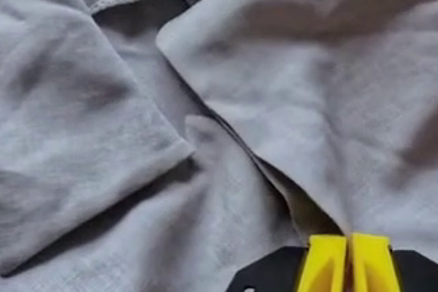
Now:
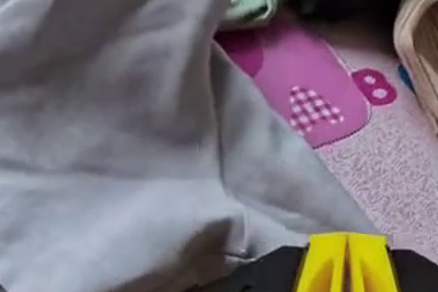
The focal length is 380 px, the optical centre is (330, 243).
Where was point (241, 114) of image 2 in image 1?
out of view
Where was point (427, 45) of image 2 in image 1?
out of view
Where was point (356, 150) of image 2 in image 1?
out of view
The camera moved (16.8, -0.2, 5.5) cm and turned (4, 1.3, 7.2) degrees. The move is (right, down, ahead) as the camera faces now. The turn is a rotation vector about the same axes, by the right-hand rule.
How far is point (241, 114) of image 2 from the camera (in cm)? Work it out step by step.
Match in image 1: out of view, so can't triangulate
Depth ~ 25.4 cm
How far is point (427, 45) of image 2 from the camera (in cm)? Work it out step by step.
Match in image 1: out of view, so can't triangulate
Depth ~ 38.2 cm
